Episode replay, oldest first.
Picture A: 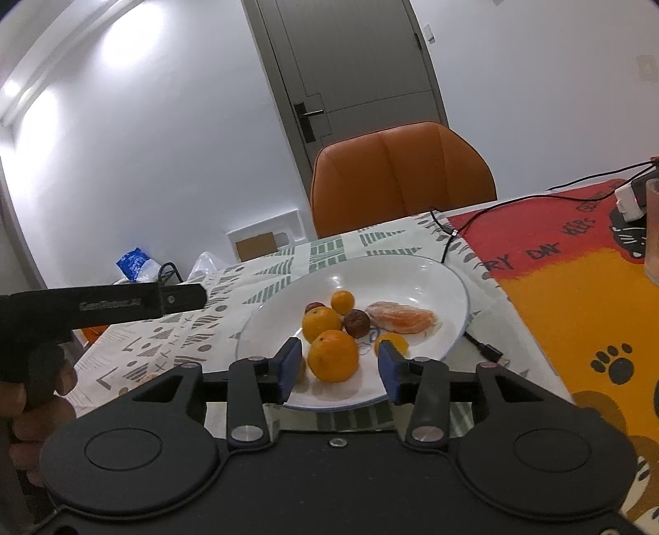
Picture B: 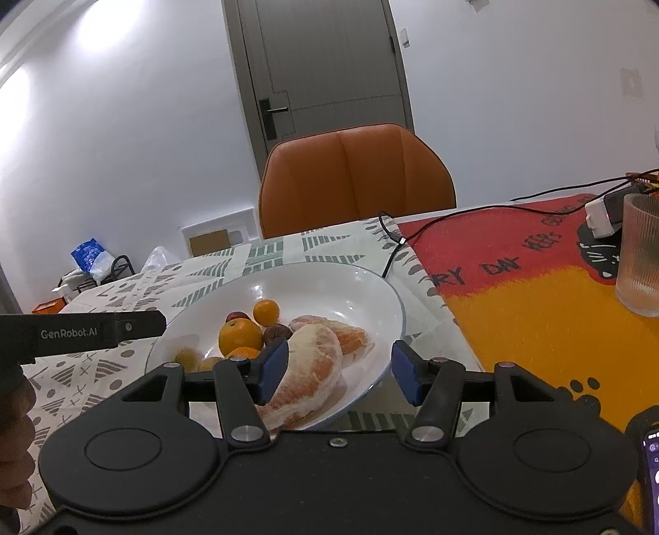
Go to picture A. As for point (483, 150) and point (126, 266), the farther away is point (126, 266).
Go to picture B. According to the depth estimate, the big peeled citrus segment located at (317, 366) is 19 centimeters from the camera.
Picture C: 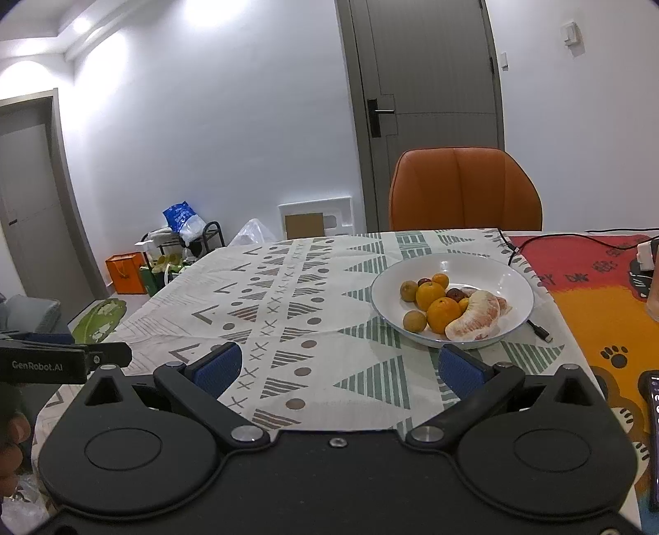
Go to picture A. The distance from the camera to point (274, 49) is 134 centimeters.
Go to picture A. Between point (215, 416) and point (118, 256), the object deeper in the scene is point (118, 256).
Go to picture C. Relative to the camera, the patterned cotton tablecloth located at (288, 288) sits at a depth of 48 centimeters.
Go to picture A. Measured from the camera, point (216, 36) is 127 centimeters away.
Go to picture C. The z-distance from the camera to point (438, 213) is 84 centimeters.
